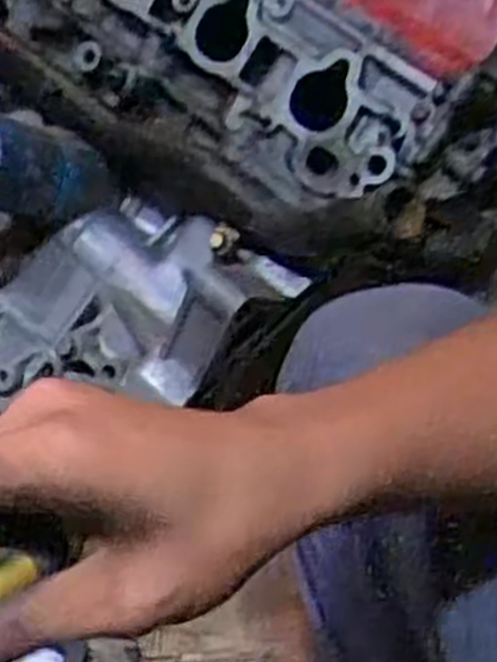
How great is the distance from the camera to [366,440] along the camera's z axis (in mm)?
347

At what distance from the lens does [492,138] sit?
67.7 cm

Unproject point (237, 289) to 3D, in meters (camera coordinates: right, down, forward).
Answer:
(-0.008, -0.026, 0.676)

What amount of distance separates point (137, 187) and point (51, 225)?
72 millimetres

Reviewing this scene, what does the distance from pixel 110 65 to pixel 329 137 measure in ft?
0.635

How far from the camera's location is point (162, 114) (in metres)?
0.793

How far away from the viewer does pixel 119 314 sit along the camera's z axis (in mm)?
758

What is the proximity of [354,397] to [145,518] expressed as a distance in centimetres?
10.9

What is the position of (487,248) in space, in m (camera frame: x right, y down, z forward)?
(0.164, -0.055, 0.751)

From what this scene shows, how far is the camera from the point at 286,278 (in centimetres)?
71.4

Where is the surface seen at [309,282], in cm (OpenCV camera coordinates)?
(4.0, -3.1, 71.4)

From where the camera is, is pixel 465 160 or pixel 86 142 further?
pixel 86 142

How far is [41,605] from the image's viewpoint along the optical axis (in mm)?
297

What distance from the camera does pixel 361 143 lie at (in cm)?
72.7

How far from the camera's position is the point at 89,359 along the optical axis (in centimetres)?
76.0

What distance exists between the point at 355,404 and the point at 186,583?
101mm

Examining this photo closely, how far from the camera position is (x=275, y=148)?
74.9 centimetres

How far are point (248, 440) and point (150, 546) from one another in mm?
51

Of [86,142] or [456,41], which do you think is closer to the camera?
[456,41]

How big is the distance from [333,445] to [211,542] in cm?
5.7
